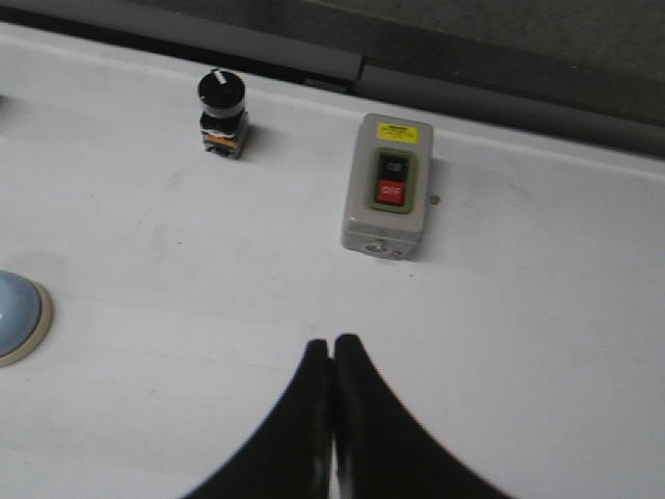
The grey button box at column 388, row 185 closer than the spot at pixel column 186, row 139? yep
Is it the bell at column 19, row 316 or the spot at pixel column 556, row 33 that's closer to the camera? the bell at column 19, row 316
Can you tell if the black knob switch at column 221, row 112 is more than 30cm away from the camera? yep
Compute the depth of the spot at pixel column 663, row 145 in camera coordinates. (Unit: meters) about 0.470m
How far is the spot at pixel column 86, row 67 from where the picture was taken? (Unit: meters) about 0.449m
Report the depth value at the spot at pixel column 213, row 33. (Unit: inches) about 17.6in
